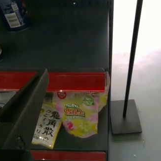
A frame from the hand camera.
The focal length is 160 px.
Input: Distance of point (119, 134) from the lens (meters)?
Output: ~1.165 m
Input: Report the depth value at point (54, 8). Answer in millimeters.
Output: ~522 mm
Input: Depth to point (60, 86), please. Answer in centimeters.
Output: ~31.6 cm
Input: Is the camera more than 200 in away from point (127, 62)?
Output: no
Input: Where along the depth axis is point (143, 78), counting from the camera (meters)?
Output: ~1.512 m
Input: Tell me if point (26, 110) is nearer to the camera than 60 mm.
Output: no
